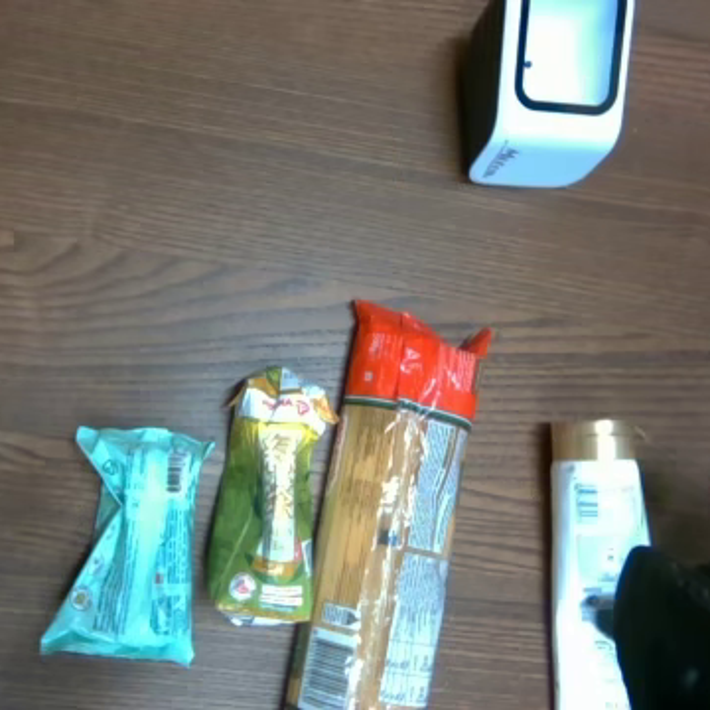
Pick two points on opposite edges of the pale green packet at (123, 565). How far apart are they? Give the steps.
Physical size ≈ 12.1 cm
Endpoints: (115, 656), (137, 430)
Size in pixels = √((137 - 115)² + (656 - 430)²) = 227 px
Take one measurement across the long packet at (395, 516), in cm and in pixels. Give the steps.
Physical size ≈ 7.6 cm
Endpoints: (324, 504), (452, 526)
Size in pixels = √((452 - 324)² + (526 - 504)²) = 130 px
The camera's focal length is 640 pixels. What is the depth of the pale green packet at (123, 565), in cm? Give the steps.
Depth = focal length × physical size / size in pixels = 640 × 12.1 / 227 = 34.1 cm
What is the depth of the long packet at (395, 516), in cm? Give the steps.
Depth = focal length × physical size / size in pixels = 640 × 7.6 / 130 = 37.4 cm
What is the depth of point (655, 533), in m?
0.436
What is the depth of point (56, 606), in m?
0.366
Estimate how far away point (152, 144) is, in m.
0.427
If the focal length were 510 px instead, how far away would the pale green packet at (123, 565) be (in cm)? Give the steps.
Depth = focal length × physical size / size in pixels = 510 × 12.1 / 227 = 27.2 cm
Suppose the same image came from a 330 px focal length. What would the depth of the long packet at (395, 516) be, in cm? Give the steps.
Depth = focal length × physical size / size in pixels = 330 × 7.6 / 130 = 19.3 cm
